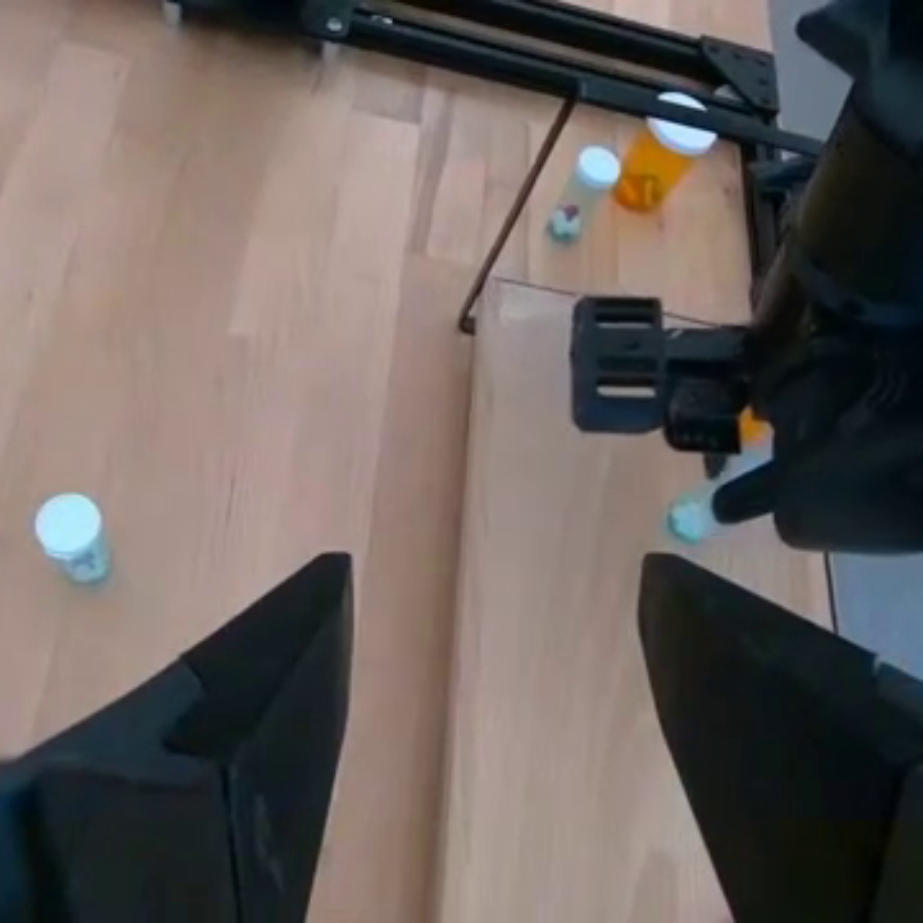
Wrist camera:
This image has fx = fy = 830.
Operator: Seen from the reverse side of a transparent slide of this photo, which side of the white cap near (67, 516) is the small bottle near (593, 178) on: left or right?
Robot: left
Operator: Pulling a string tight with the small bottle near (593, 178) as the anchor and the white cap near (67, 516) as the far end, which way does it stretch in the image, right or left?
Robot: left
